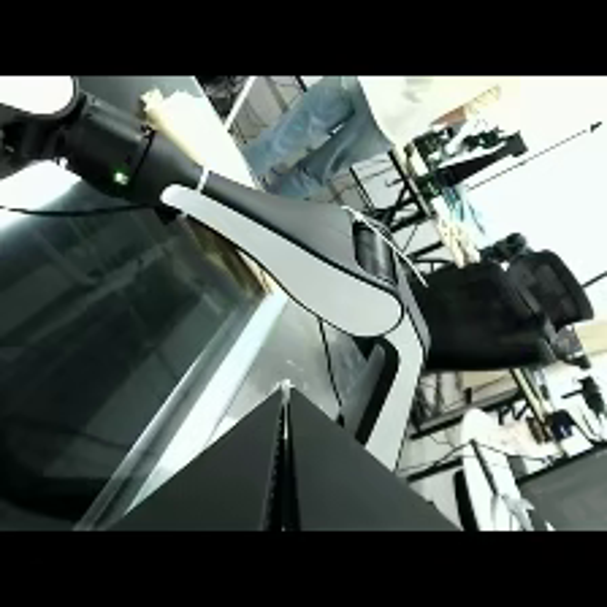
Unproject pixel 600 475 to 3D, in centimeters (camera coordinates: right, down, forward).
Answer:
(73.0, 37.3, 149.7)

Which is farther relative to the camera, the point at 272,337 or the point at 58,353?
the point at 272,337

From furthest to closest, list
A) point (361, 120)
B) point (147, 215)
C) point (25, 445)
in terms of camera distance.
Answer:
point (361, 120), point (147, 215), point (25, 445)

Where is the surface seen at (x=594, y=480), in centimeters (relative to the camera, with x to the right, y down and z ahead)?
(72.4, 38.9, 151.0)

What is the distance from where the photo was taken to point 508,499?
5.576ft

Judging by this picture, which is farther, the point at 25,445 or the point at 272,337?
the point at 272,337

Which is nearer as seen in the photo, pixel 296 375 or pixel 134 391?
pixel 134 391

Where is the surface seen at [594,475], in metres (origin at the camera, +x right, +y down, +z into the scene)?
(0.717, 0.373, 1.495)

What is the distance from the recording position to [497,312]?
1.756 m

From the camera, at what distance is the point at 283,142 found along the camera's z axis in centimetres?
233.8

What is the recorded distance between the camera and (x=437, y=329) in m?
1.859

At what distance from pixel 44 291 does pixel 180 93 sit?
477 millimetres

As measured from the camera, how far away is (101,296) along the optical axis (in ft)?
2.155

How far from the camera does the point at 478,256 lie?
2940mm

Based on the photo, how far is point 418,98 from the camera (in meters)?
2.177

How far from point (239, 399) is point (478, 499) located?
92.6 cm

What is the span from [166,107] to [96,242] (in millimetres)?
276

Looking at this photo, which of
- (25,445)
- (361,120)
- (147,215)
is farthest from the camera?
(361,120)

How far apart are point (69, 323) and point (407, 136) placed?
6.189 feet

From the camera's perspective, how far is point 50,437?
20.90 inches

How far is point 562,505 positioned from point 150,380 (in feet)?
4.146

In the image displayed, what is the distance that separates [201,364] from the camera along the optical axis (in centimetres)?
76.5

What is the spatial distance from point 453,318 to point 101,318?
1347 mm
